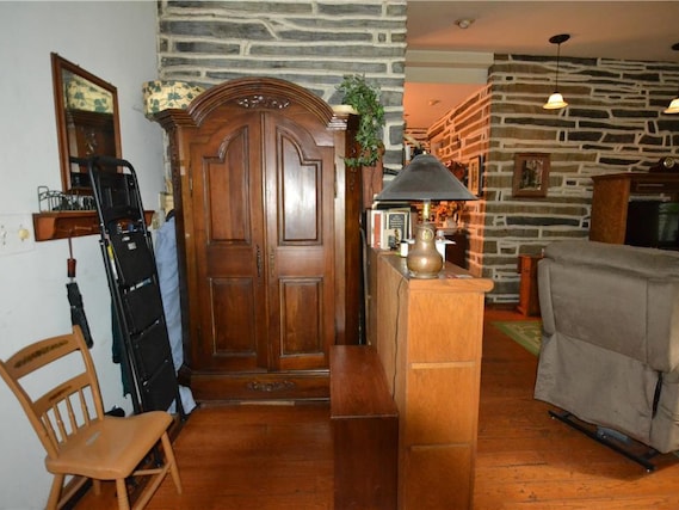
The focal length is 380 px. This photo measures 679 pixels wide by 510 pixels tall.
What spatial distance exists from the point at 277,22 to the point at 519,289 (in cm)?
408

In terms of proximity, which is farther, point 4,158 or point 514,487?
point 514,487

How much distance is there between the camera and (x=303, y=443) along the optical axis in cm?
223

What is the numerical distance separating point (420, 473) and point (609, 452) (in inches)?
52.2

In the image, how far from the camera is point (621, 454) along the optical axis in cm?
205

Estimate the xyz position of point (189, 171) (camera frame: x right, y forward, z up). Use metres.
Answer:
(-0.95, 2.42, 0.53)

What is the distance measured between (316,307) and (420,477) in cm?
126

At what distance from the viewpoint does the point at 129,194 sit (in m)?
2.22

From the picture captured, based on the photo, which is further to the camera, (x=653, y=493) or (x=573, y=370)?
(x=573, y=370)

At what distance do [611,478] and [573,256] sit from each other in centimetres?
117

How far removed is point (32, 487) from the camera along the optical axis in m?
1.65

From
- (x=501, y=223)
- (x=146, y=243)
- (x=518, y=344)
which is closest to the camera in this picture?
(x=146, y=243)

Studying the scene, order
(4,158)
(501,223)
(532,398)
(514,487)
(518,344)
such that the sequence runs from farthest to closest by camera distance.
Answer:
(501,223), (518,344), (532,398), (514,487), (4,158)

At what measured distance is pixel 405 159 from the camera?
9.73ft

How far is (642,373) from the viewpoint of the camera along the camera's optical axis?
1.91 m

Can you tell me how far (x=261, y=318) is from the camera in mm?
2555

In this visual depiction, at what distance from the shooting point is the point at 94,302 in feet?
6.92

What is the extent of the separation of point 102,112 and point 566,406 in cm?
324

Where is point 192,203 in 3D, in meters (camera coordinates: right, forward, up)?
(-0.93, 2.45, 0.33)

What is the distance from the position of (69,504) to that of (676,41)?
636cm

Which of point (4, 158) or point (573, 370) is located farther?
point (573, 370)

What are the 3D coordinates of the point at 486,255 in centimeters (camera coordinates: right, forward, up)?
(189, 479, 0)

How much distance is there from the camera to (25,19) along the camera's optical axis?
5.32 ft
